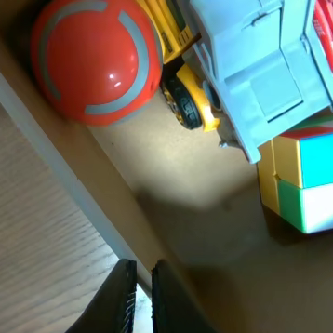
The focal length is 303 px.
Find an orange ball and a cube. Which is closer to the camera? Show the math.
Orange ball: at (96, 60), depth ≈ 10.8 cm
Cube: at (328, 172), depth ≈ 14.4 cm
Compare the depths: 10.8 < 14.4
Answer: orange ball
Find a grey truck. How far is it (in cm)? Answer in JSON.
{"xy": [263, 75], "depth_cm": 11.9}
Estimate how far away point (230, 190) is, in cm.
19.3
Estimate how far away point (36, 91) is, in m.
0.115
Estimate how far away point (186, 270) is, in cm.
20.1
